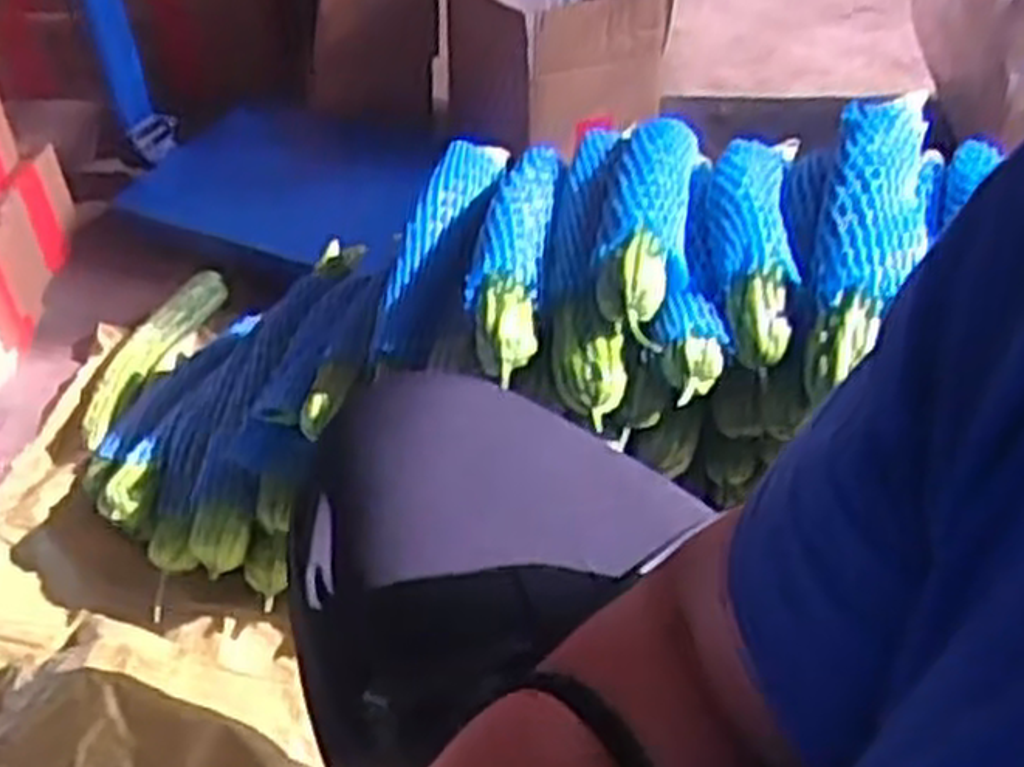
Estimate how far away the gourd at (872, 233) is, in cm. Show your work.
Edges: (861, 101), (821, 404)
Real span: about 21.8 cm
Apparent span = sqrt((861 - 821)^2 + (404 - 101)^2) = 306 px
Focal length: about 1180 px
Distance from the camera = focal length * real span / apparent span = 1180 * 21.8 / 306 = 84.1 cm
